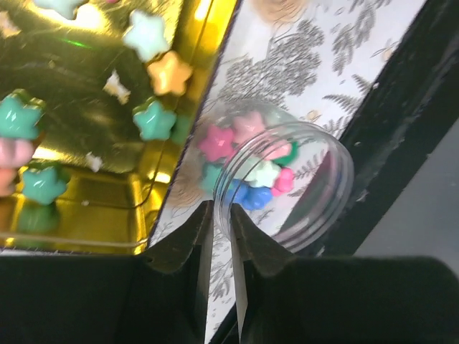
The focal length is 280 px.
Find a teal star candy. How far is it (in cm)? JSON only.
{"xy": [144, 36], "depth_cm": 14.2}
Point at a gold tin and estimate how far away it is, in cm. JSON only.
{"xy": [61, 59], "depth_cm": 14.5}
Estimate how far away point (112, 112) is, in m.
0.167
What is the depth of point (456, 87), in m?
0.255
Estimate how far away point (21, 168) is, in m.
0.159
